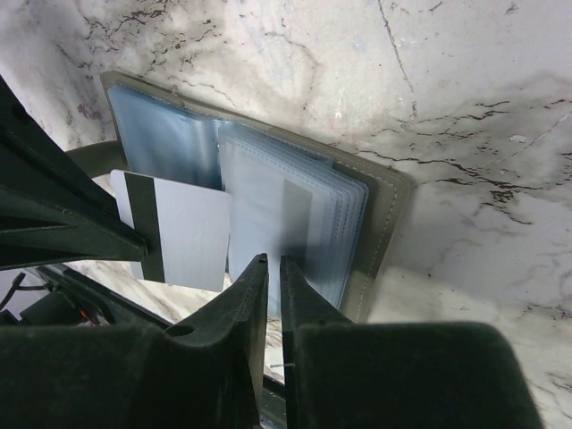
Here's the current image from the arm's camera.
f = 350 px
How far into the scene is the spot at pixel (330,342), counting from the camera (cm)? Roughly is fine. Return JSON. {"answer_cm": 3}
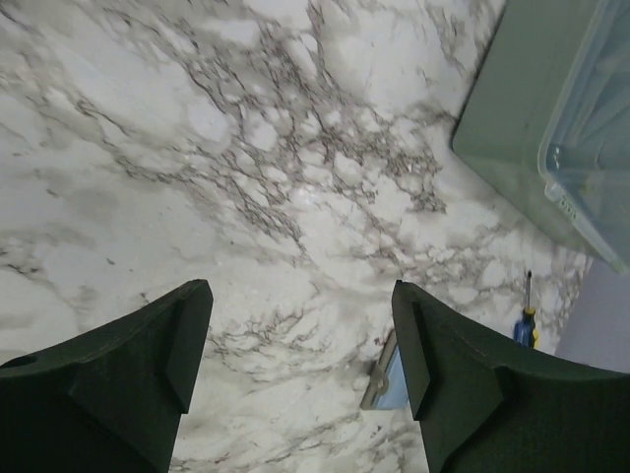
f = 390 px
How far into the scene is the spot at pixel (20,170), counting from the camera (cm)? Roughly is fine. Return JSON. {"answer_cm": 21}
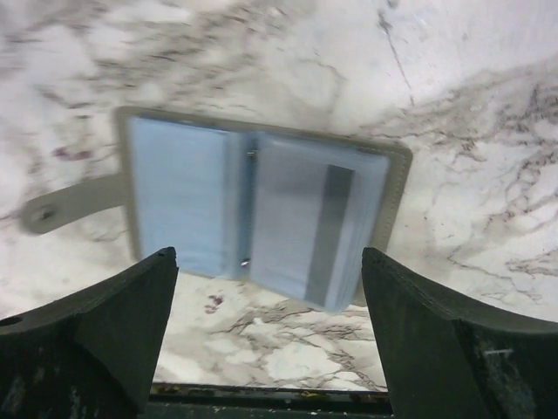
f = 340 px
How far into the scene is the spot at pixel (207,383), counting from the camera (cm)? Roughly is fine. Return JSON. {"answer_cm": 29}
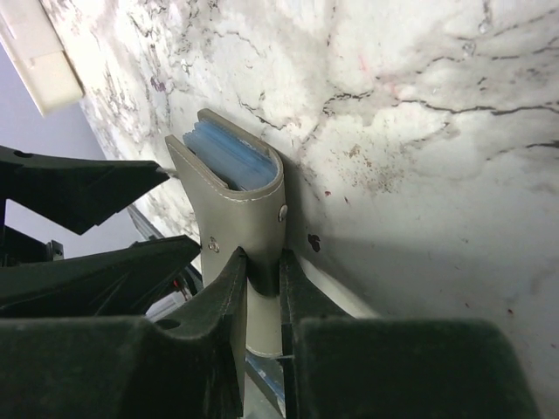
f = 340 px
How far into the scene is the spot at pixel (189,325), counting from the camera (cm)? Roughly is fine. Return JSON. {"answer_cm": 7}
